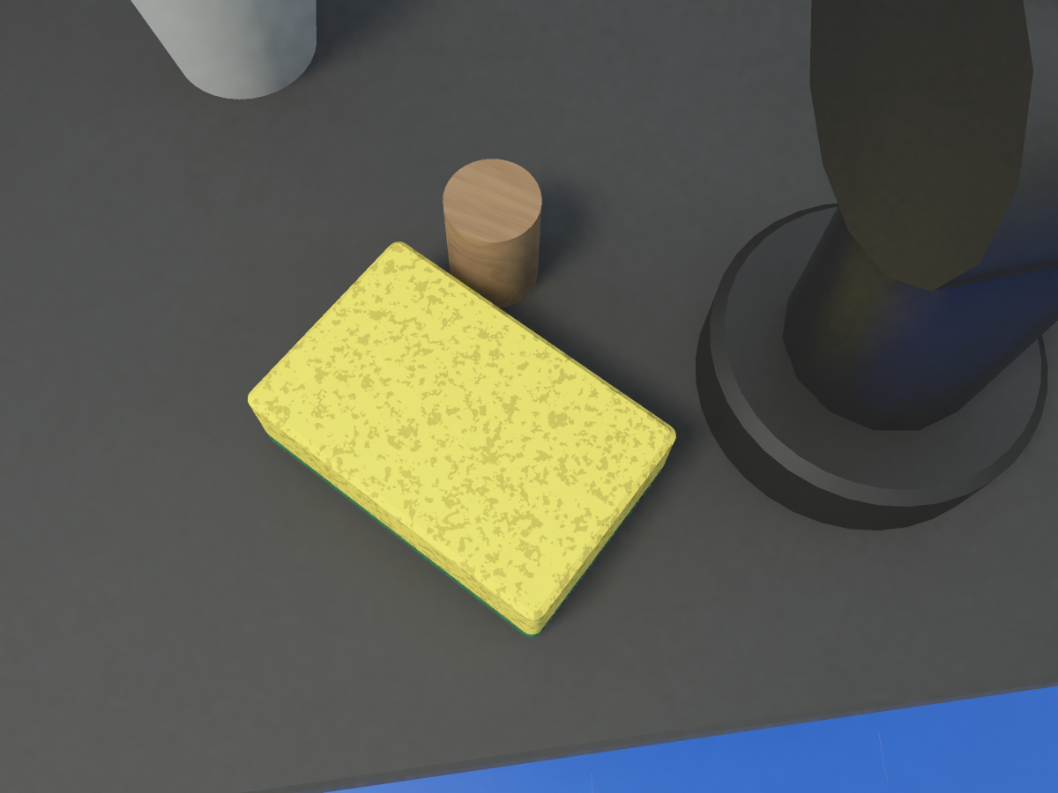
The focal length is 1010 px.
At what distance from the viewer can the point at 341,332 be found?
0.320 meters

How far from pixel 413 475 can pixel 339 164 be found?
145 mm

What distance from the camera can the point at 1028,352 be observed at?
0.321 m

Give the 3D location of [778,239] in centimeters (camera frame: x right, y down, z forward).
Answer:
(8.3, -5.2, 33.6)

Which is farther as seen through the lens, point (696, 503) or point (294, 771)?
point (696, 503)

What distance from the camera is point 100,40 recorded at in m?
0.407

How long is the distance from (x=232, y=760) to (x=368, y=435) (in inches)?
4.14

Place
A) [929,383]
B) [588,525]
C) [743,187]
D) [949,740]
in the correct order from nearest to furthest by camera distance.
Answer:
[929,383]
[588,525]
[743,187]
[949,740]

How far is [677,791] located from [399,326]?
94.3cm

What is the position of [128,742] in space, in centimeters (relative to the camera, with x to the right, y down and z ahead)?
(-12.0, 10.4, 30.3)

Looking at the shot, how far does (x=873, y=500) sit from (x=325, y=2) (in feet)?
0.961

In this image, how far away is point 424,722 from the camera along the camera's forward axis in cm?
30.7

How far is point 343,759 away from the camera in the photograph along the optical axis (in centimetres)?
30.3

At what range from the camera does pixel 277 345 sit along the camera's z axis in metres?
0.356

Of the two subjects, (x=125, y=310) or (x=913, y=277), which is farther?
(x=125, y=310)

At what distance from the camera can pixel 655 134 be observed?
394 mm

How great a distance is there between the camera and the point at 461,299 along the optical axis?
12.83 inches
